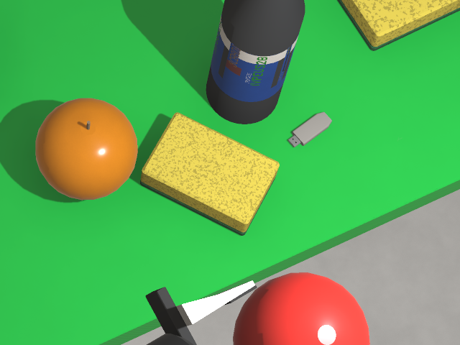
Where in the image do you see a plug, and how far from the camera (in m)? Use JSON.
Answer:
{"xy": [310, 129], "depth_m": 1.301}

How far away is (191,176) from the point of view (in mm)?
1248

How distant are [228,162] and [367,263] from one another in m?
1.017

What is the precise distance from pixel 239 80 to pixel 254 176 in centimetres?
7.7

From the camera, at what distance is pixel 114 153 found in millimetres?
1207

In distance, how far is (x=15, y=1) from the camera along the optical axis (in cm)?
132.5

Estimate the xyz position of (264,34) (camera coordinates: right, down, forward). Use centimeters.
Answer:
(2.5, -10.0, 117.3)

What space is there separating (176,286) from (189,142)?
0.372 ft

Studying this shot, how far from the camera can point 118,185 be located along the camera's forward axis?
48.31 inches

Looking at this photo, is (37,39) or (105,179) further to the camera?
(37,39)

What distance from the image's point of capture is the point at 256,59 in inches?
47.34

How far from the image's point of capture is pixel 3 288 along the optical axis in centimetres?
122.1

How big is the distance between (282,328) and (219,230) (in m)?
0.399

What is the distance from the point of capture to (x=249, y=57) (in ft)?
3.943

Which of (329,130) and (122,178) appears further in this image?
(329,130)

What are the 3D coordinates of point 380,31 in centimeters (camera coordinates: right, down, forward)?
(12.3, -11.6, 132.0)

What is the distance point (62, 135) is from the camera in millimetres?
1204

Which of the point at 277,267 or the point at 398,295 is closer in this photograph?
the point at 277,267
